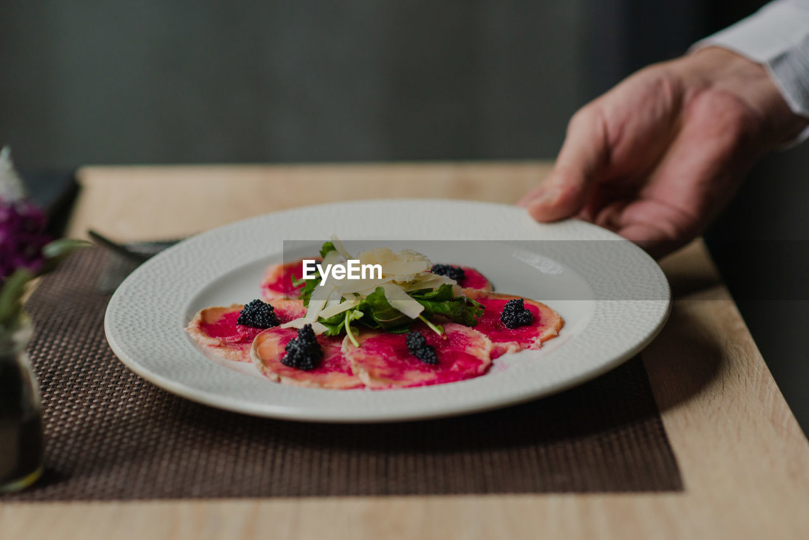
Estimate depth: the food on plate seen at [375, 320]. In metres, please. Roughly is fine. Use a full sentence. The range from the camera to the food on plate seen at [375, 320] is 0.54 m.
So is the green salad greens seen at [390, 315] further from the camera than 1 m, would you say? no
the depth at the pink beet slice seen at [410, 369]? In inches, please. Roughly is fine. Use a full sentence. Along the camera's viewing axis, the pink beet slice seen at [410, 369] is 20 in out.
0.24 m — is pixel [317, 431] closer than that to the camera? no
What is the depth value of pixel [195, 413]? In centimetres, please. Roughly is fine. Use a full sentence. The camera sees pixel [195, 413] at a depth of 50 cm.
